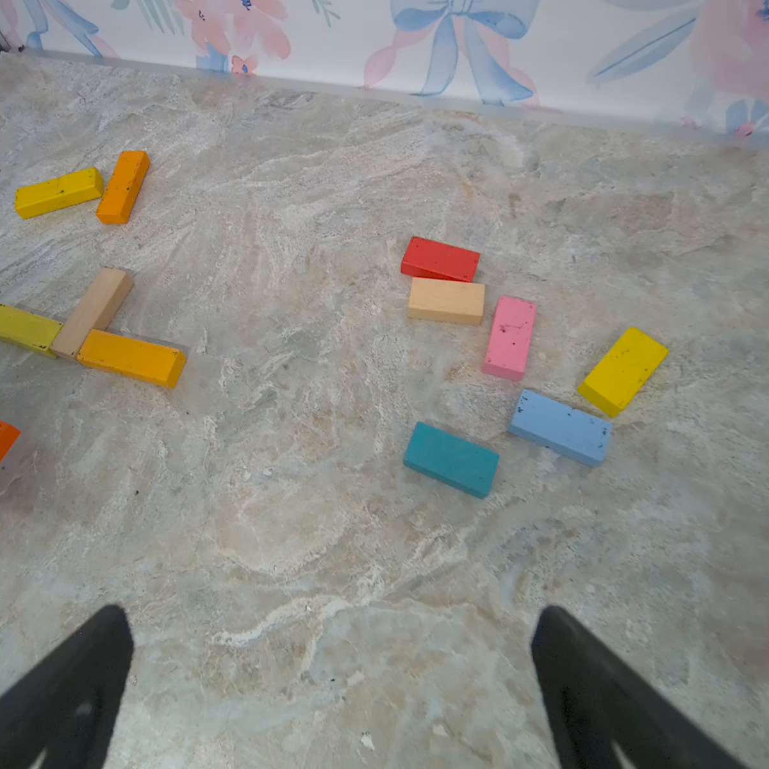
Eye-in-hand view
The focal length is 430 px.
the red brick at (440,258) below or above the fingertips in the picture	above
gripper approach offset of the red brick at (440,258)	31.6 cm
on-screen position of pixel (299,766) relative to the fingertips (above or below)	below
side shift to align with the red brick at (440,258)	right: 8.7 cm
